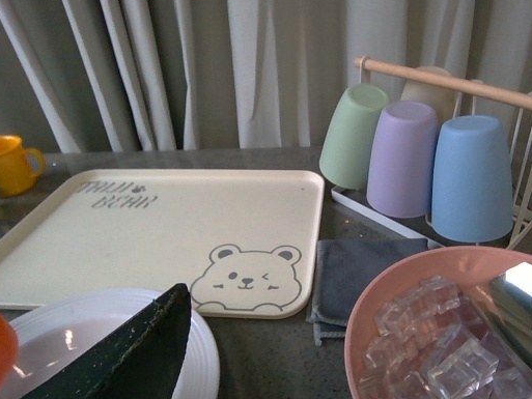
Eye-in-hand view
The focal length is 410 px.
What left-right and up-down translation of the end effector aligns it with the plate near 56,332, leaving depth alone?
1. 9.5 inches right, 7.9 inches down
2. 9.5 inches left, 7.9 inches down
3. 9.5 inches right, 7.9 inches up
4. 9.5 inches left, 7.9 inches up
2
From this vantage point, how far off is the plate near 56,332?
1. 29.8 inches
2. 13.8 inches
2
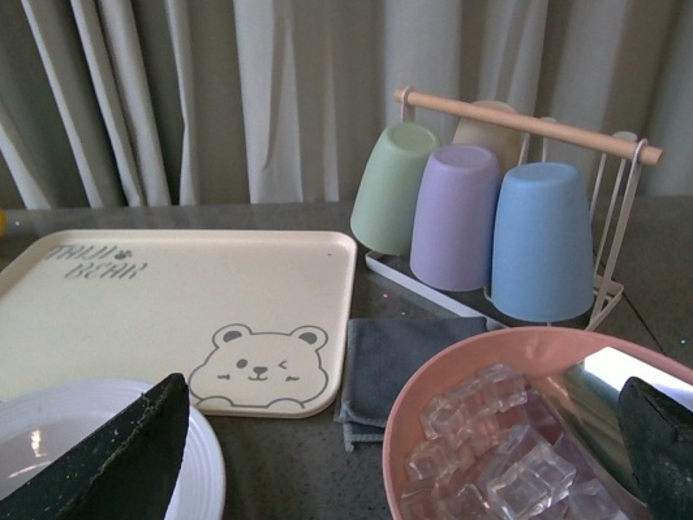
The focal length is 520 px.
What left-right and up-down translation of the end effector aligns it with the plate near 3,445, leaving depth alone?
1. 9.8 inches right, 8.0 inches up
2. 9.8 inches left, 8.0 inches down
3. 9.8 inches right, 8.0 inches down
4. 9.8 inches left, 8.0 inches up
2
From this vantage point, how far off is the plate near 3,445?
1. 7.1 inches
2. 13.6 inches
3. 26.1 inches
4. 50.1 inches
2
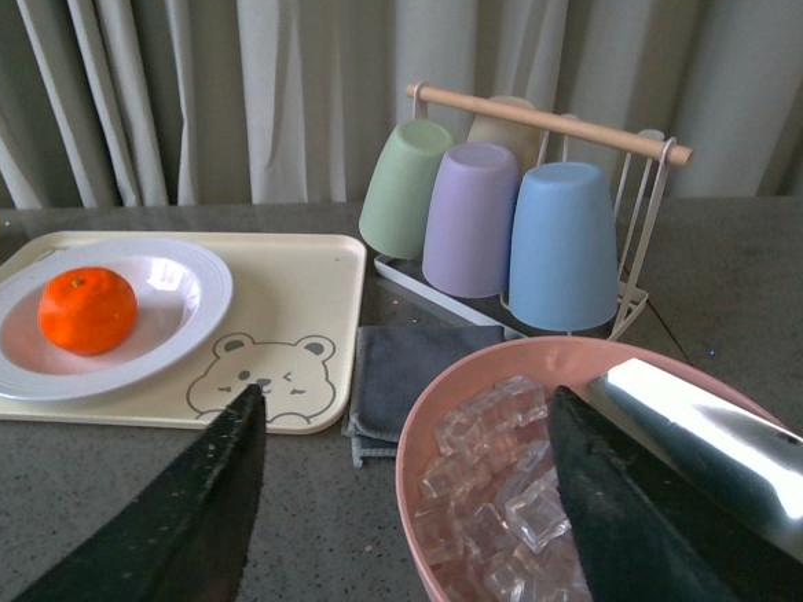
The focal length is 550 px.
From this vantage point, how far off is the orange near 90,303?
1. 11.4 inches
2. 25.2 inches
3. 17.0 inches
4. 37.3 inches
3
